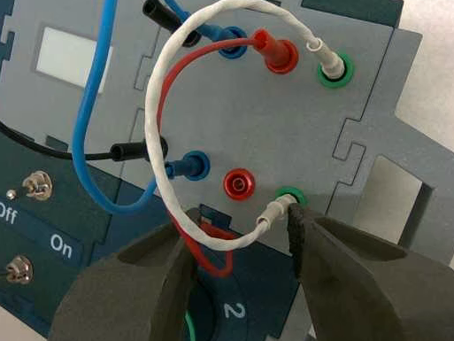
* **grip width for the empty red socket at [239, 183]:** 1.4 cm.
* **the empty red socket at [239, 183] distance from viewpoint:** 16.4 cm.
